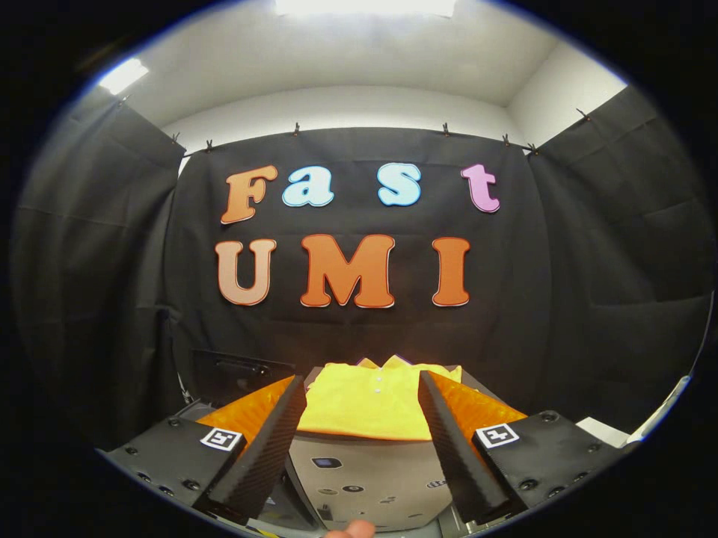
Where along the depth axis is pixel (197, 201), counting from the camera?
From the viewpoint of this photo, pixel (197, 201) is 1.029 meters away.
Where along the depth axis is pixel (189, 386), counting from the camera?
From the viewpoint of this photo, pixel (189, 386) is 0.875 meters away.
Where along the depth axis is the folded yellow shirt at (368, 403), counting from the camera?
From the viewpoint of this photo, the folded yellow shirt at (368, 403) is 0.405 meters away.
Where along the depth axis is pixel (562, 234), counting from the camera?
From the viewpoint of this photo, pixel (562, 234) is 0.864 meters away.
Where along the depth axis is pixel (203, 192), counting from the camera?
From the viewpoint of this photo, pixel (203, 192) is 1.045 meters away.
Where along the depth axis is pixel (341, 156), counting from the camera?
From the viewpoint of this photo, pixel (341, 156) is 1.054 meters away.
